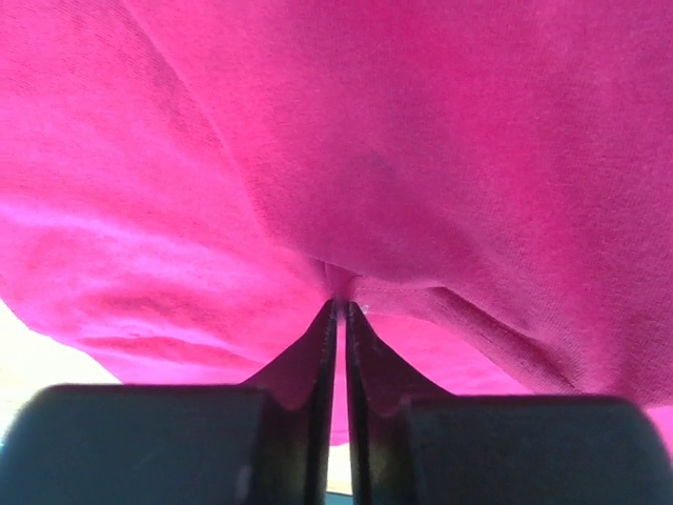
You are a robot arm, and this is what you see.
**Estimate depth: the red cloth at (347, 158).**
10 cm, roughly.

**Between the red cloth at (347, 158) and pixel (496, 44), how far is it?**
Estimated: 4 cm.

**camera to pixel (233, 307) distance pls**
Roughly 16 cm.

**What's the distance from my viewpoint to pixel (496, 44)?**
About 8 cm.

**Depth comparison between pixel (31, 251) and pixel (376, 17): which is farther?**
pixel (31, 251)

**which one is more distant pixel (644, 375) or pixel (656, 44)**
Pixel (644, 375) is deeper.

**What's the as-the-crow-flies distance from pixel (376, 17) to pixel (656, 44)?**
roughly 5 cm

**Can you tell how far pixel (481, 56) is from the camera?**
Roughly 8 cm from the viewpoint.

